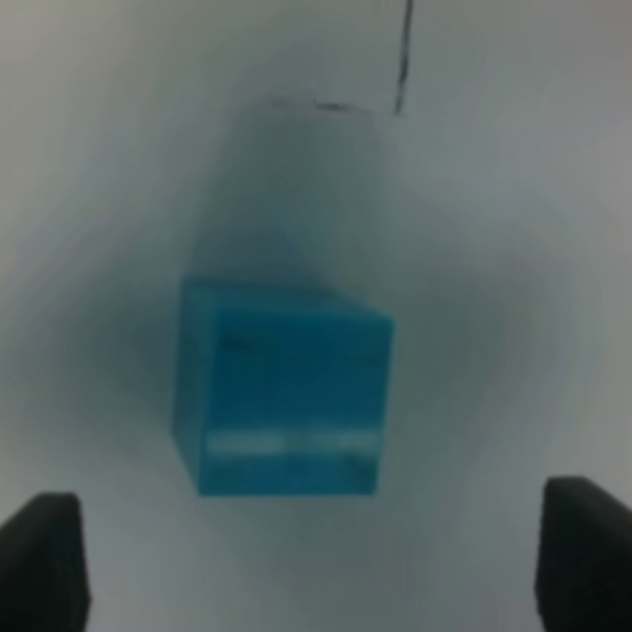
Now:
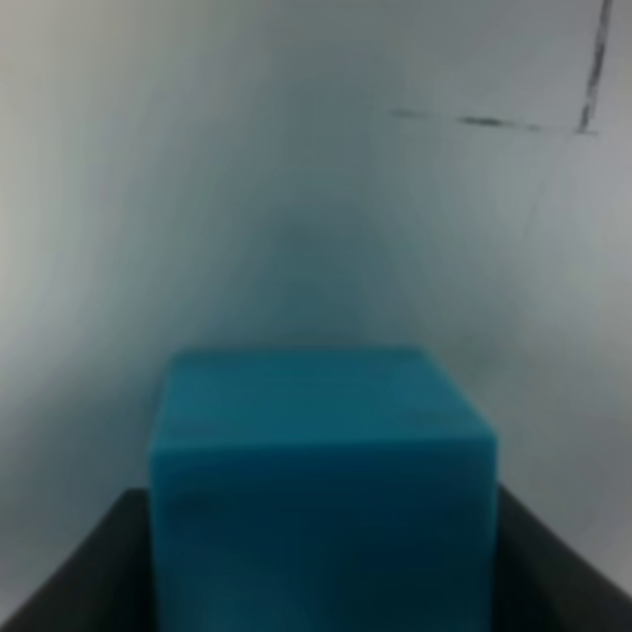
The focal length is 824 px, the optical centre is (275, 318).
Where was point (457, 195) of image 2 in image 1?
[317, 157]
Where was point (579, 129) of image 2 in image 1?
[395, 112]
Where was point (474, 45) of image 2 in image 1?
[321, 58]
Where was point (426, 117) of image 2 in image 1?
[293, 105]
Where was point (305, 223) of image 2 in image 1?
[217, 176]
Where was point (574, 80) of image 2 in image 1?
[389, 80]
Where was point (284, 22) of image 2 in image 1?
[196, 46]
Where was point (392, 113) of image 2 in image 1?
[270, 103]
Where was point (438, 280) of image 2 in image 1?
[308, 213]
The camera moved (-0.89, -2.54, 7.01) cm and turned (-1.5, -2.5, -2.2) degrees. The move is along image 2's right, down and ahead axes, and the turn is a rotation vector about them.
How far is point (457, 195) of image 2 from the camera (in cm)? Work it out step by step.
Same point in image 1: (317, 157)
Lens distortion: small
With the camera's turn undone = (317, 157) rotated by (1.5, 2.5, 2.2) degrees = (360, 136)
Disparity in x = 360 - 457 = -97 px
Pixels from centre = 360 - 275 = 85 px
Depth = (focal length * move right - pixels from centre * move ahead) / disparity = (824 * (-0.89) - 85 * 7.01) / (-97) = (-733.36 - 595.85) / (-97) = -1329.21 / (-97) = 13.7 cm
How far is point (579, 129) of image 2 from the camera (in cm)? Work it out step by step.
Same point in image 1: (395, 112)
Lens distortion: small
With the camera's turn undone = (395, 112) rotated by (1.5, 2.5, 2.2) degrees = (441, 93)
Disparity in x = 441 - 579 = -138 px
Pixels from centre = 441 - 275 = 166 px
Depth = (focal length * move right - pixels from centre * move ahead) / disparity = (824 * (-0.89) - 166 * 7.01) / (-138) = (-733.36 - 1163.66) / (-138) = -1897.02 / (-138) = 13.7 cm
